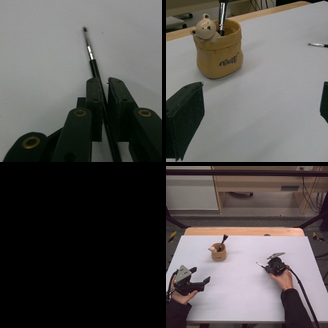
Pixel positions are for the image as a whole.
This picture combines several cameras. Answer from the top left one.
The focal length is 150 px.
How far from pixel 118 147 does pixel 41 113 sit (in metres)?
0.059

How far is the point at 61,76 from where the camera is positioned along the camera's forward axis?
0.396 feet

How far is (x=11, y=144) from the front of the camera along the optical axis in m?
0.105

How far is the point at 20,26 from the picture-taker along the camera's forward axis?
0.144 meters

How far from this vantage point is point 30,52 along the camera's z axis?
0.132 m

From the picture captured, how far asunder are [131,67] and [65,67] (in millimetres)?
55

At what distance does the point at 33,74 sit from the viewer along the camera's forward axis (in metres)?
0.124

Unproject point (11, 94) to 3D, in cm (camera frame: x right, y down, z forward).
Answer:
(-5.4, 1.1, 11.9)

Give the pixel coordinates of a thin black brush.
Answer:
(94, 64)

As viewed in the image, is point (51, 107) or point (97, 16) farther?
point (97, 16)

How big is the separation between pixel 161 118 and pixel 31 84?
0.334ft

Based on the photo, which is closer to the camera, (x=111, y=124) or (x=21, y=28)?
(x=111, y=124)

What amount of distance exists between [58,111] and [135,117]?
0.206 feet

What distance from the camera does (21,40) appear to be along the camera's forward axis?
0.451 ft

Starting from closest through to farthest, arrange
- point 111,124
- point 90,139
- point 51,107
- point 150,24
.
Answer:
1. point 90,139
2. point 111,124
3. point 51,107
4. point 150,24

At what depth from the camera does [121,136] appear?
0.243ft

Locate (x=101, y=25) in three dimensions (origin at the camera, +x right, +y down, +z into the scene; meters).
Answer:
(0.019, -0.052, 0.137)

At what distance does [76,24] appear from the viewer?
0.457ft
